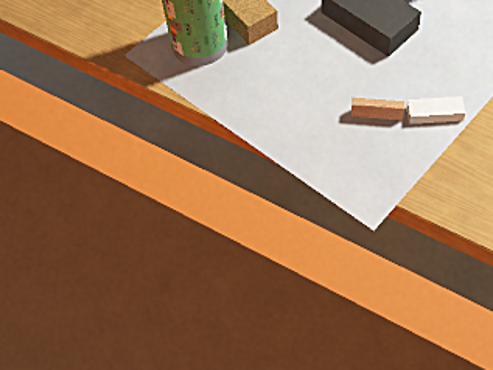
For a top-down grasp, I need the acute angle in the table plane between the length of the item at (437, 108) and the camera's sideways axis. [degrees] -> 2 degrees
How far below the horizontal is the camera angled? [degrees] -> 58 degrees
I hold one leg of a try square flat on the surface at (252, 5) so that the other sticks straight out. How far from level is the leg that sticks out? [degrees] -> 90 degrees
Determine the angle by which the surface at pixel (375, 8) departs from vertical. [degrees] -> 90 degrees
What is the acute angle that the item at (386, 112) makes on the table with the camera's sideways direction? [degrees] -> 8 degrees
